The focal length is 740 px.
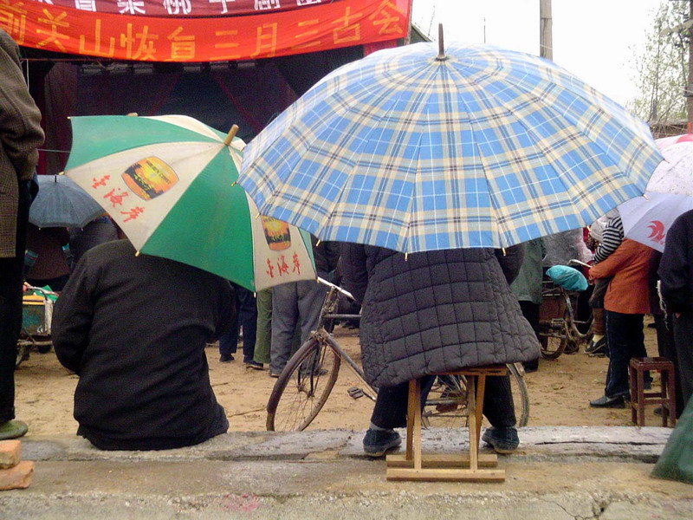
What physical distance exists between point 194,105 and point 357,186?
9.17 meters

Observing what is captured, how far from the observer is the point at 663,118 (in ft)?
59.6

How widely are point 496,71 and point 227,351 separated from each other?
6.16 m

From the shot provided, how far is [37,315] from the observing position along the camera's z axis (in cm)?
746

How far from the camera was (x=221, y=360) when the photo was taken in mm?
8414

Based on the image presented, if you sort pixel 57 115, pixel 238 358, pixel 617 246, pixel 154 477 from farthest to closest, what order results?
pixel 57 115
pixel 238 358
pixel 617 246
pixel 154 477

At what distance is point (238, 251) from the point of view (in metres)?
3.43

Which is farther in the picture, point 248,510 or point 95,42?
point 95,42

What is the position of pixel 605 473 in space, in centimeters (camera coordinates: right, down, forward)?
(114, 94, 327)

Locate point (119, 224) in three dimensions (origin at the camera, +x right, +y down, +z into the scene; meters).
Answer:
(-0.94, -0.15, 3.07)

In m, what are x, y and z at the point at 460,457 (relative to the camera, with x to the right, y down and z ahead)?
(0.50, 0.87, 3.28)

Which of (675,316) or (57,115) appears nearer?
(675,316)

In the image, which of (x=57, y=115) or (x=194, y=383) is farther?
(x=57, y=115)

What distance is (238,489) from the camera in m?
3.08

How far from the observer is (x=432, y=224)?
2.62m

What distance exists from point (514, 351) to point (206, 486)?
1.39m

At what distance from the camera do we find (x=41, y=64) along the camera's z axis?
10617 millimetres

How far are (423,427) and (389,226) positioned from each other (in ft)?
7.00

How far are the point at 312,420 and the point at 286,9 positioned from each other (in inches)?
220

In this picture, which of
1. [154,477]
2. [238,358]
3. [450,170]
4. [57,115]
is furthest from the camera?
[57,115]

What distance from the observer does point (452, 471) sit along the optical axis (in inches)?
121

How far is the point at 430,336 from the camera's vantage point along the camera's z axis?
9.48 feet

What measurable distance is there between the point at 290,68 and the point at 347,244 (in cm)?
810
